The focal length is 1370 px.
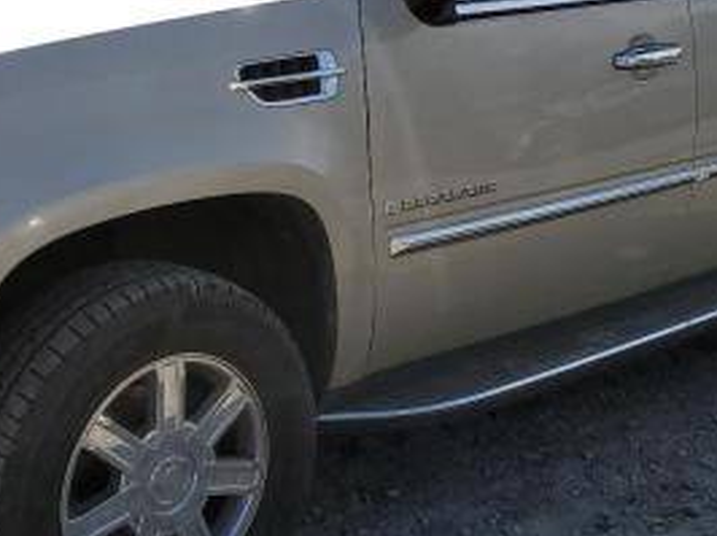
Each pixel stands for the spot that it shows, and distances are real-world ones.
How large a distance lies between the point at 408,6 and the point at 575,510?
59.3 inches

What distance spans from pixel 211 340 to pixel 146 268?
0.20 m

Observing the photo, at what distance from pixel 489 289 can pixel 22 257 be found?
54.6 inches

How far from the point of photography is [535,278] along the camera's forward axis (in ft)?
12.0

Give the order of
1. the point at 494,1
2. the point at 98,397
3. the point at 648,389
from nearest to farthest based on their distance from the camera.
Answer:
the point at 98,397
the point at 494,1
the point at 648,389

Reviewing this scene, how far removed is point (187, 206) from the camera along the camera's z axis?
297cm

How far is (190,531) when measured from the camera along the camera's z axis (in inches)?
117

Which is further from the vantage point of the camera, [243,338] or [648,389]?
[648,389]

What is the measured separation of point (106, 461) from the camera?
9.17ft

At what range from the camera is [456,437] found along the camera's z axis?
4.32 metres

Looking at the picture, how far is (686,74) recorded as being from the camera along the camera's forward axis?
3.95 metres

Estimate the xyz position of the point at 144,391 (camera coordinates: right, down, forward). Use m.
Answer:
(-0.45, 0.26, 2.85)

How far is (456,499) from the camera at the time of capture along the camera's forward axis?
12.8ft

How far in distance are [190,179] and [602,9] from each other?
1.45m

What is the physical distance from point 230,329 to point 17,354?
18.6 inches

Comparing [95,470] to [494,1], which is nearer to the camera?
[95,470]

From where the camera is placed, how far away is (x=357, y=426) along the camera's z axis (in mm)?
3281

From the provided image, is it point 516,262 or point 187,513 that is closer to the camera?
point 187,513

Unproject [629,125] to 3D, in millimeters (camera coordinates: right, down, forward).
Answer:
(733, -390, 3781)

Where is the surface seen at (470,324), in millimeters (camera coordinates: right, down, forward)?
(284, 143, 3559)

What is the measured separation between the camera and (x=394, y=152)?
10.4 feet

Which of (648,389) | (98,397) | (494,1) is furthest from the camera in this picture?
(648,389)

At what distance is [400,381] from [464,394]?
6.4 inches
